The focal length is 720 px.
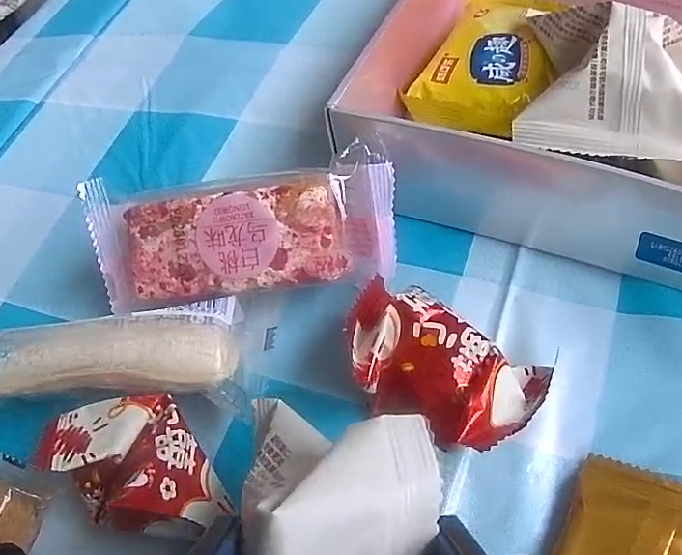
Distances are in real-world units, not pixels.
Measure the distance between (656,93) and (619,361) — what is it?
0.093 meters

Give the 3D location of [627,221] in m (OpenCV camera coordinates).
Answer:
(0.090, -0.019, 0.214)

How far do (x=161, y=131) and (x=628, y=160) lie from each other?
19.4 cm

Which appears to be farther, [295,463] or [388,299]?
[388,299]

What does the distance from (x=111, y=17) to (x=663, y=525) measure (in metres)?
0.370

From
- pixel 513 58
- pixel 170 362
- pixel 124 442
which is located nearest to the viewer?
pixel 124 442

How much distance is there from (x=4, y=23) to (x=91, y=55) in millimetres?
117

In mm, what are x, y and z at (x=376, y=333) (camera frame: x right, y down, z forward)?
(10, 15, 199)

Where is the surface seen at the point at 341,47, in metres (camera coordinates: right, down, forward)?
(0.000, -0.109, 0.330)

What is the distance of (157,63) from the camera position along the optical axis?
1.124ft

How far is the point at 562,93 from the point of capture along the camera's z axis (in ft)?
0.783

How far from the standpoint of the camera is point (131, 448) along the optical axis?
7.41 inches

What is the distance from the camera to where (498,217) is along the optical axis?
241 mm

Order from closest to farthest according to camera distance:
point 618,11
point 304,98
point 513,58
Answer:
point 618,11, point 513,58, point 304,98

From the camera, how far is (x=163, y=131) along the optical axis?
31.0 cm

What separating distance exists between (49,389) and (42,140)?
0.157 metres

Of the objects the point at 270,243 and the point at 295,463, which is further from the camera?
the point at 270,243

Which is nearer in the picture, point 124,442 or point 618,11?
point 124,442

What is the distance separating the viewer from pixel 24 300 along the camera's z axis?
0.262m

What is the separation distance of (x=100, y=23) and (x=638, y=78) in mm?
290

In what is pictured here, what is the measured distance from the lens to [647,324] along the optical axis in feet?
0.731

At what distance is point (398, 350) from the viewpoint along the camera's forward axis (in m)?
0.201

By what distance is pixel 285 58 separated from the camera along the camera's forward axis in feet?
1.082
